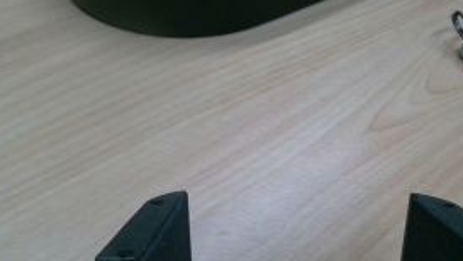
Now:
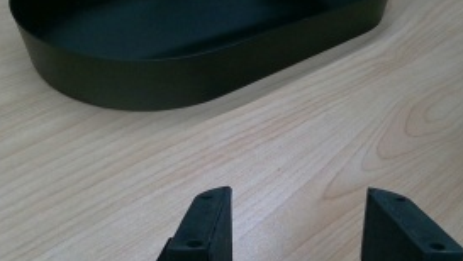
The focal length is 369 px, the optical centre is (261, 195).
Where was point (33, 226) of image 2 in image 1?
[71, 145]
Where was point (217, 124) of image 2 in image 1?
[257, 53]
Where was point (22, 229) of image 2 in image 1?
[61, 148]
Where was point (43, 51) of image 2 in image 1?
out of view
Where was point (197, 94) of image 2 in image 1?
[235, 20]
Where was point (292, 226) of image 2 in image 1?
[338, 155]
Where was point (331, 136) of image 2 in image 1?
[377, 68]
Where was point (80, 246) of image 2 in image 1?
[120, 166]
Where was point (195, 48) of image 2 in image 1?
out of view
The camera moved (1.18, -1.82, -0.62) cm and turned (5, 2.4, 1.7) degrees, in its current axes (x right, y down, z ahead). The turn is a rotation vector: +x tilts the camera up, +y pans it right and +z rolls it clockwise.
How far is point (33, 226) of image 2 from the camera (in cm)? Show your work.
Same point in image 1: (71, 145)
Lens distortion: small
Corrected for the turn = (71, 145) rotated by (-5, -2.4, -1.7) degrees = (52, 183)
Disparity in y = 183 − 226 = -43 px
Pixels from centre = 183 − 195 = -12 px
Depth = (focal length × move down − pixels from centre × move ahead) ÷ disparity = (369 × (-1.82) − (-12) × (-0.62)) ÷ (-43) = (-671.58 − 7.44) ÷ (-43) = -679.02 ÷ (-43) = 15.8 cm
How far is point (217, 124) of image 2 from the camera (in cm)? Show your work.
Same point in image 1: (257, 53)
Lens distortion: small
Corrected for the turn = (257, 53) rotated by (-5, -2.4, -1.7) degrees = (238, 89)
Disparity in y = 89 − 124 = -35 px
Pixels from centre = 89 − 195 = -106 px
Depth = (focal length × move down − pixels from centre × move ahead) ÷ disparity = (369 × (-1.82) − (-106) × (-0.62)) ÷ (-35) = (-671.58 − 65.72) ÷ (-35) = -737.3 ÷ (-35) = 21.1 cm
